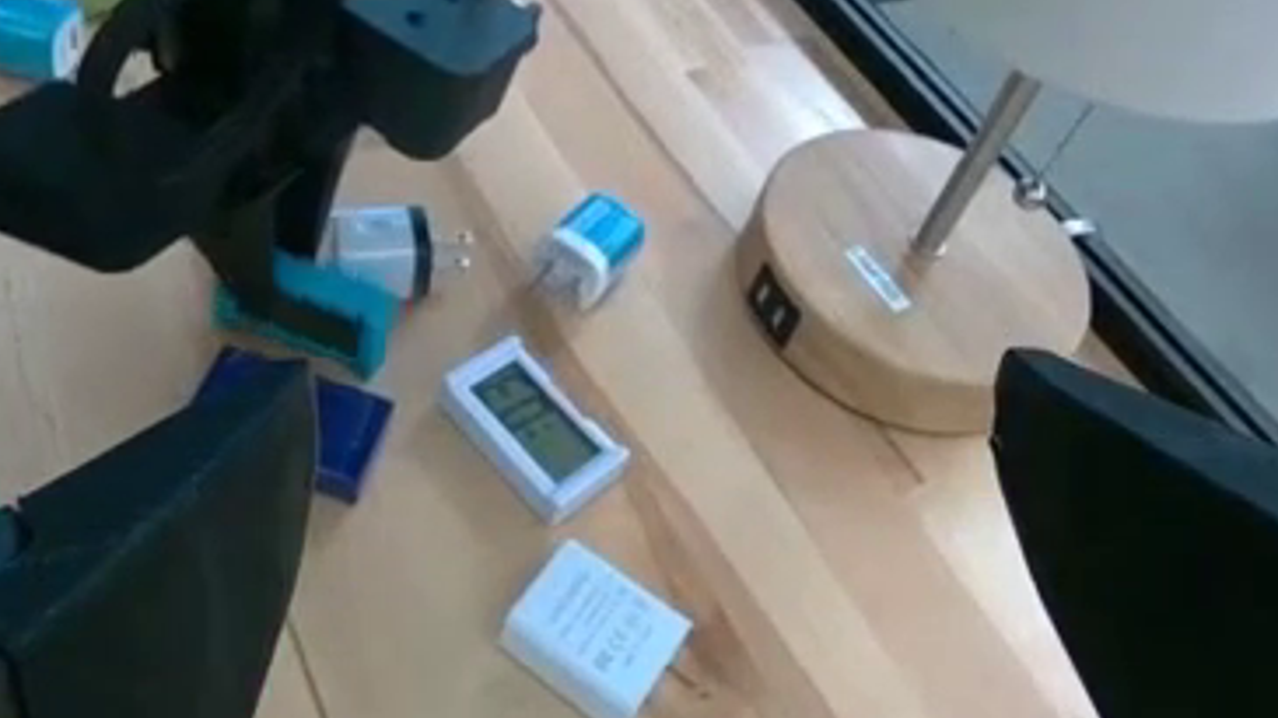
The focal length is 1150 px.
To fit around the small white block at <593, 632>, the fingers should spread 46 mm.
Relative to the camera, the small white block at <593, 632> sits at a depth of 336 mm.
